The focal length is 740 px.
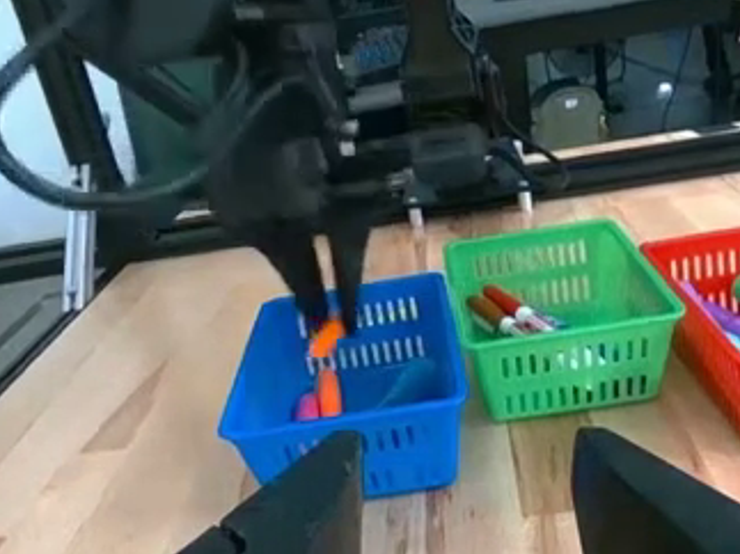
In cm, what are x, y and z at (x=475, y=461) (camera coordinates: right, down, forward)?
(5.3, 9.2, 36.6)

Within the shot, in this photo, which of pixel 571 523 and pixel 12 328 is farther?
pixel 12 328

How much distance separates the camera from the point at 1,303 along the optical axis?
2.514ft

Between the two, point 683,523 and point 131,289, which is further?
point 131,289

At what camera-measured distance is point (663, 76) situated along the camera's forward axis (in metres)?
2.77

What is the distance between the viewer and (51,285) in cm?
77.7

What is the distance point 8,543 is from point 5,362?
0.835 ft

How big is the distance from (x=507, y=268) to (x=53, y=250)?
0.53m

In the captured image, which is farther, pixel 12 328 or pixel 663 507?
pixel 12 328

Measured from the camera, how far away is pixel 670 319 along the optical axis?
0.35 meters

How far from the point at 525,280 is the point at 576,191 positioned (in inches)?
11.23

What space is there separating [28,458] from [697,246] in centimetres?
42.3

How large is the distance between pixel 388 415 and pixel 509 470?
0.08 m

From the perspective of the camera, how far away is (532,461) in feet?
1.17

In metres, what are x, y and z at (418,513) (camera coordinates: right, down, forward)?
(0.022, 0.110, 0.337)

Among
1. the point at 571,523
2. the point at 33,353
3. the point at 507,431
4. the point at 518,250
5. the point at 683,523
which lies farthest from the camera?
the point at 33,353

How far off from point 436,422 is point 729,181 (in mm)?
494

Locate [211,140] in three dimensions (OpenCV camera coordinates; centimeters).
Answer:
(-6.4, -5.5, 31.0)

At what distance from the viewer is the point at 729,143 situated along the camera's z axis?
73.2 centimetres

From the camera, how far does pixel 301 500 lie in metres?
0.08

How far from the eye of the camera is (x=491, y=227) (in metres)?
0.69

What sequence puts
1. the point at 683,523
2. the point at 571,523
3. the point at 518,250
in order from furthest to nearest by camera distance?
the point at 518,250 → the point at 571,523 → the point at 683,523

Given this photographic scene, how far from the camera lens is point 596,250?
476mm
